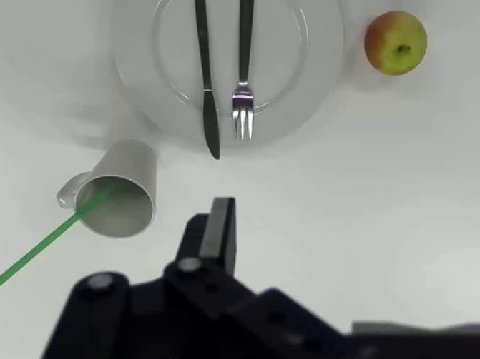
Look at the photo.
Measure the width of the apple from the image.
Answer:
6.8 centimeters
If I'm looking through this camera, how far away is the knife?
Answer:
56.1 centimeters
Camera-to-apple range?
Answer:
51.9 centimeters
